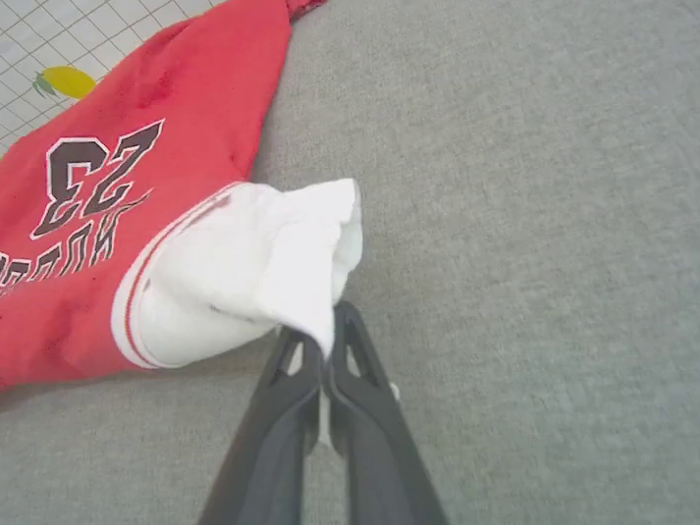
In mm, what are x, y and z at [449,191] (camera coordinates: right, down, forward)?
(38, -27, 191)

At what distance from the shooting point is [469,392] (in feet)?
0.501

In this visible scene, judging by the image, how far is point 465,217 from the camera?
0.182 metres

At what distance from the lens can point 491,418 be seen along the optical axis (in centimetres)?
14.7

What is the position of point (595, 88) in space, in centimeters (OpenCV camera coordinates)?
(9.1, -6.5, 18.8)

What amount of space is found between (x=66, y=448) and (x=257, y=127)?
0.594 feet

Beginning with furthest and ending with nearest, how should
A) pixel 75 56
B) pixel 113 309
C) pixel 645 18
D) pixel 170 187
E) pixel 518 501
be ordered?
1. pixel 75 56
2. pixel 170 187
3. pixel 645 18
4. pixel 113 309
5. pixel 518 501

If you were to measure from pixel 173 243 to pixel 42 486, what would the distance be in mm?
139

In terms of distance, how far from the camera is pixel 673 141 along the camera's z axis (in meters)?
0.166

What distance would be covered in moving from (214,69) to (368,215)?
17.6 cm

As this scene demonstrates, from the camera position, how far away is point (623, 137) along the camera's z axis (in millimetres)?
174

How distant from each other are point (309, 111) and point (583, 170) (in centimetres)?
13.7

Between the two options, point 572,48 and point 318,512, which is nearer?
point 318,512

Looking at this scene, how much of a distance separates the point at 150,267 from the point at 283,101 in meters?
0.144

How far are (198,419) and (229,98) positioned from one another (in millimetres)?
181

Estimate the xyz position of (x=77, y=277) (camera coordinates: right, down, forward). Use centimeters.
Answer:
(-12.3, 0.7, 21.0)

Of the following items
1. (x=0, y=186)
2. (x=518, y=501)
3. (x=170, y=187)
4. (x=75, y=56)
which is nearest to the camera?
(x=518, y=501)

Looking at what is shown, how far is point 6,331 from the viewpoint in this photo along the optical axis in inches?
8.47

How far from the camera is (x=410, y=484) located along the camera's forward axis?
66 millimetres

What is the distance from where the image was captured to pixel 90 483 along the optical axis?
0.194m

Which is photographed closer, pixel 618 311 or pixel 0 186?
pixel 618 311

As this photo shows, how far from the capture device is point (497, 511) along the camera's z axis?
136 millimetres

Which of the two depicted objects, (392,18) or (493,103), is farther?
(392,18)
